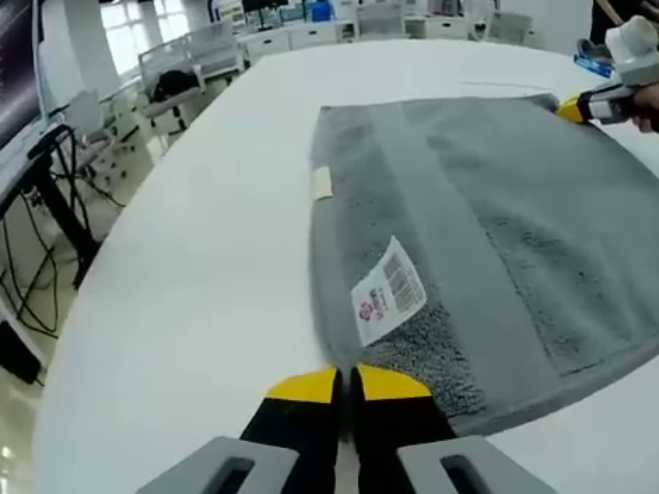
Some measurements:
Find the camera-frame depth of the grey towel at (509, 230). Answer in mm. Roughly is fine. Approximately 152 mm.
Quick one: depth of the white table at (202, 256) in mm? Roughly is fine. Approximately 196 mm.
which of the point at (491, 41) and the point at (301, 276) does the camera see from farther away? The point at (491, 41).
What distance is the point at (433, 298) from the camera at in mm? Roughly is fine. Approximately 133 mm.
